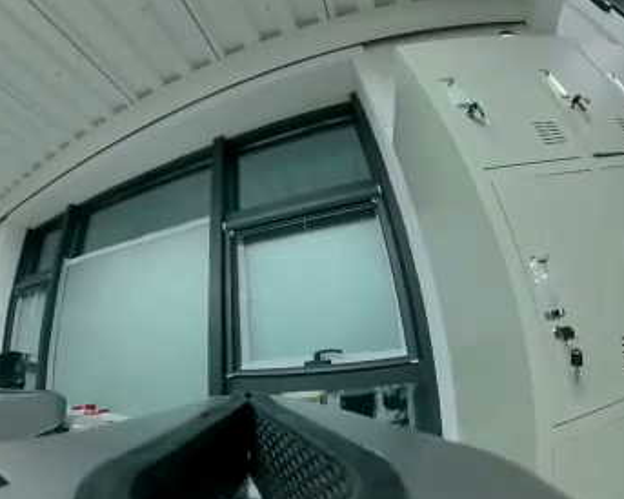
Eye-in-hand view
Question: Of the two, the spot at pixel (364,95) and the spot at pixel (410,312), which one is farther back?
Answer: The spot at pixel (364,95) is more distant.

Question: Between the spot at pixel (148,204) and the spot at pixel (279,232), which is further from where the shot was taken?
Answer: That would be the spot at pixel (148,204).

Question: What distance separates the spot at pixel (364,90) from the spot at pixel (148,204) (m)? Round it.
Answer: approx 1.7 metres

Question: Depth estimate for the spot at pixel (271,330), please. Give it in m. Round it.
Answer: I'd estimate 1.3 metres.

